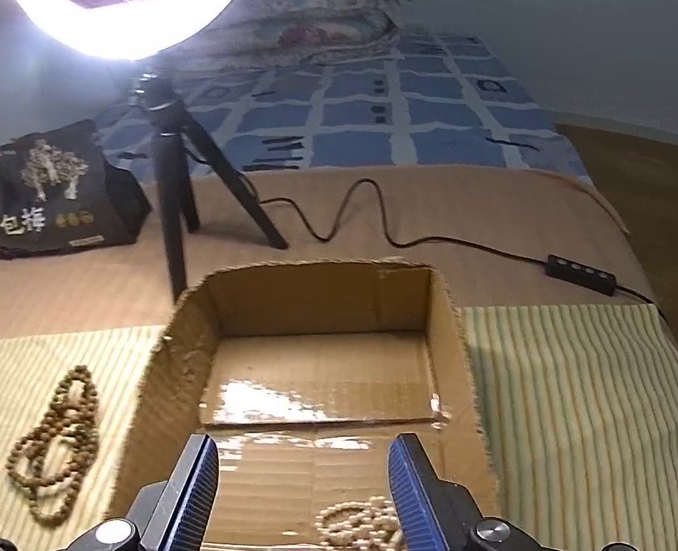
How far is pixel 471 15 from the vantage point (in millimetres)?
1290

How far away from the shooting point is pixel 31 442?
0.886 feet

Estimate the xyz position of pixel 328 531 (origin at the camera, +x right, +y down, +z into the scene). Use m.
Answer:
(-0.004, 0.136, 0.214)

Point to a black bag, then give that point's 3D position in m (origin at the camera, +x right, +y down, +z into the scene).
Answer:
[48,193], at (-0.318, -0.101, 0.424)

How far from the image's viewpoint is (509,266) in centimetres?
38.5

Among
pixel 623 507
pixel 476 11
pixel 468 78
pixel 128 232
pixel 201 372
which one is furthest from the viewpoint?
pixel 476 11

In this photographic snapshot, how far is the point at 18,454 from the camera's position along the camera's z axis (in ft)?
0.83

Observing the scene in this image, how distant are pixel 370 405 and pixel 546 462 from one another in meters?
0.12

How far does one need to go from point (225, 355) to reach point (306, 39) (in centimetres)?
90.5

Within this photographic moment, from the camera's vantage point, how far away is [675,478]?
0.701ft

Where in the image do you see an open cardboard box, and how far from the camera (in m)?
[449, 318], 0.261 m

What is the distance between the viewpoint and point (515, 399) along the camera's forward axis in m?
0.28

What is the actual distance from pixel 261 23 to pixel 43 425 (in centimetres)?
98.8

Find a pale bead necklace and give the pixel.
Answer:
(362,536)

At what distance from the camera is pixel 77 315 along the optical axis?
379mm

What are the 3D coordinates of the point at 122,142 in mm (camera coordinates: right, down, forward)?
(-395, -259, 752)

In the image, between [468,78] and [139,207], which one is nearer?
[139,207]

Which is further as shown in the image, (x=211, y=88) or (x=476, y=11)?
(x=476, y=11)

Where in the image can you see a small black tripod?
(181, 185)

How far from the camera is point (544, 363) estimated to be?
29.5 cm

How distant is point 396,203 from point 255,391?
0.27 m
